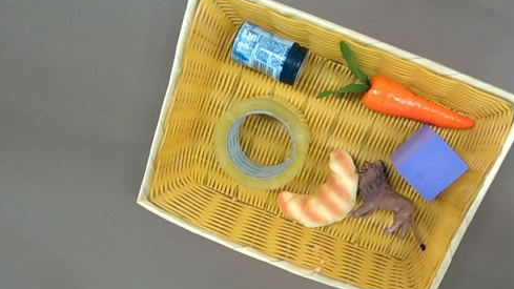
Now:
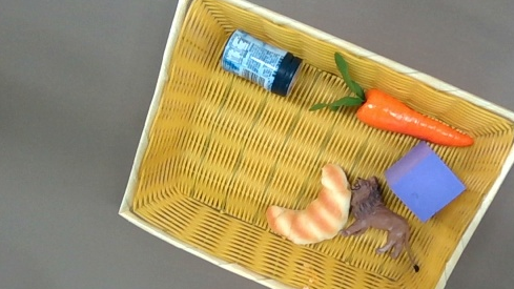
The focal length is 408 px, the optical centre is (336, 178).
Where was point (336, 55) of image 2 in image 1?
[342, 43]
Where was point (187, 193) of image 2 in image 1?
[201, 182]
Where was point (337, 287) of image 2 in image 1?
[348, 267]
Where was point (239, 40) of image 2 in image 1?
[247, 32]
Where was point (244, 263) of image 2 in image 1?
[258, 246]
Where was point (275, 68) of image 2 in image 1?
[283, 58]
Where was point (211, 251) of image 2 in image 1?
[226, 236]
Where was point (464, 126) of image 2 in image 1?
[465, 109]
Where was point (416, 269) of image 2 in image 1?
[423, 248]
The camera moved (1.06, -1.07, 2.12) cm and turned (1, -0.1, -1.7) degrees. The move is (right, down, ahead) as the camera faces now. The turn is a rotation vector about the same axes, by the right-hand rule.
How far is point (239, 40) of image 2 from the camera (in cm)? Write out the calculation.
Match in image 1: (247, 32)
Lens distortion: small
Corrected for the turn = (247, 32) rotated by (-1, 0.1, 1.7) degrees = (253, 37)
Disparity in x = 253 - 239 = 14 px
Pixels from centre = 253 - 336 = -83 px
Depth = (focal length * move right - pixels from centre * move ahead) / disparity = (408 * 1.06 - (-83) * 2.12) / 14 = (432.48 - (-175.96)) / 14 = 608.44 / 14 = 43.5 cm
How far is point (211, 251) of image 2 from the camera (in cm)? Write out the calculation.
Match in image 1: (226, 236)
Lens distortion: small
Corrected for the turn = (226, 236) rotated by (-1, 0.1, 1.7) degrees = (225, 240)
Disparity in x = 225 - 211 = 14 px
Pixels from centre = 225 - 336 = -111 px
Depth = (focal length * move right - pixels from centre * move ahead) / disparity = (408 * 1.06 - (-111) * 2.12) / 14 = (432.48 - (-235.32)) / 14 = 667.8 / 14 = 47.7 cm
